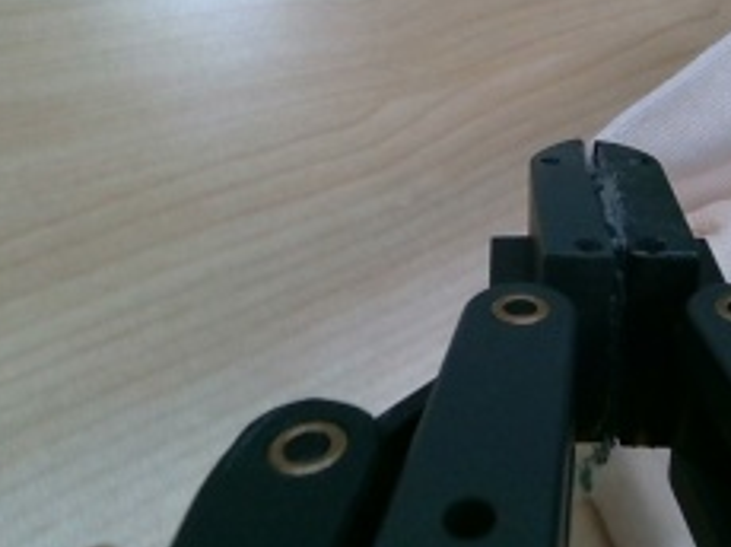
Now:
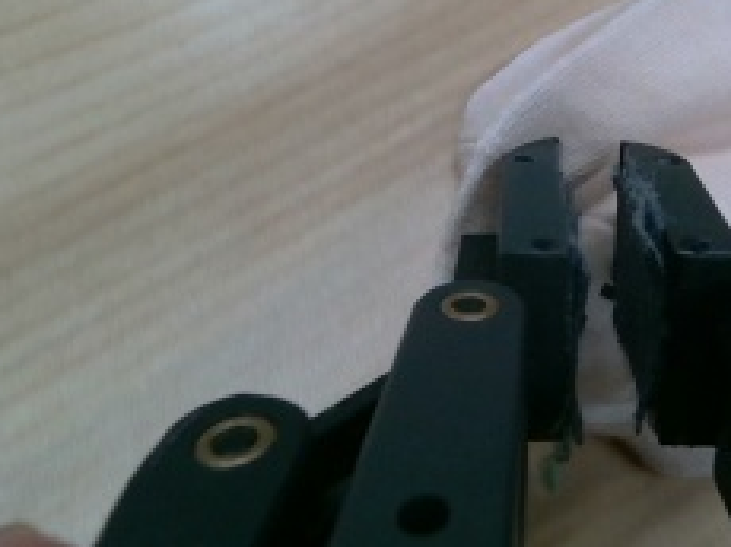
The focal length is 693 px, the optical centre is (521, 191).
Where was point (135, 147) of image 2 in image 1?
[304, 286]
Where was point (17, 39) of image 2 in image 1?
[222, 199]
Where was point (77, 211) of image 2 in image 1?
[267, 328]
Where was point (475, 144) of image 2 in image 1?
hidden
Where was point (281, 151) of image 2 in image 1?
[402, 298]
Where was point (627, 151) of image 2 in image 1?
on the gripper
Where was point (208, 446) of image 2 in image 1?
on the gripper
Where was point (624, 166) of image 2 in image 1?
on the gripper
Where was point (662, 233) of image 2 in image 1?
on the gripper
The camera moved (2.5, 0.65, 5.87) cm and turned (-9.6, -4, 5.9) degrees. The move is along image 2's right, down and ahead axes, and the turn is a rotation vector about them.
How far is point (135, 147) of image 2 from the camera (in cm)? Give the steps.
In image 1: (304, 286)
Lens distortion: small
Without the rotation = (304, 286) rotated by (9.6, 4, -5.9) degrees = (363, 187)
Shift in x = 363 - 135 = 228 px
Pixels from centre = 363 - 521 = -158 px
Depth = (focal length * move right - pixels from centre * move ahead) / shift = (693 * 2.5 - (-158) * 5.87) / 228 = (1732.5 - (-927.46)) / 228 = 2659.96 / 228 = 11.7 cm
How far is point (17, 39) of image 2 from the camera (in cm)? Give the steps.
In image 1: (222, 199)
Lens distortion: small
Without the rotation = (222, 199) rotated by (9.6, 4, -5.9) degrees = (272, 111)
Shift in x = 272 - 17 = 255 px
Pixels from centre = 272 - 521 = -249 px
Depth = (focal length * move right - pixels from centre * move ahead) / shift = (693 * 2.5 - (-249) * 5.87) / 255 = (1732.5 - (-1461.63)) / 255 = 3194.13 / 255 = 12.5 cm
